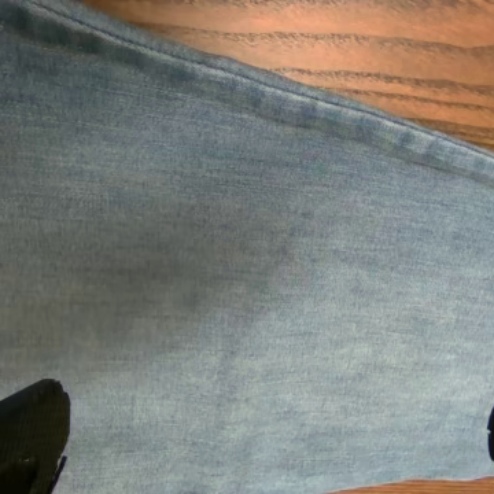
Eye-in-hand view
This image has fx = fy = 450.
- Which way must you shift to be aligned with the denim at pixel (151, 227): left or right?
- left
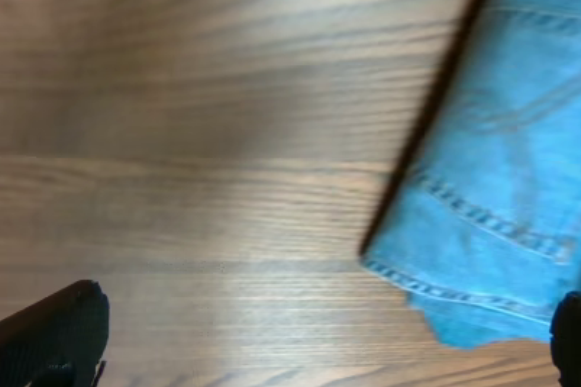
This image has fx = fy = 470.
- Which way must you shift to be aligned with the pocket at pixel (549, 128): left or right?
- right
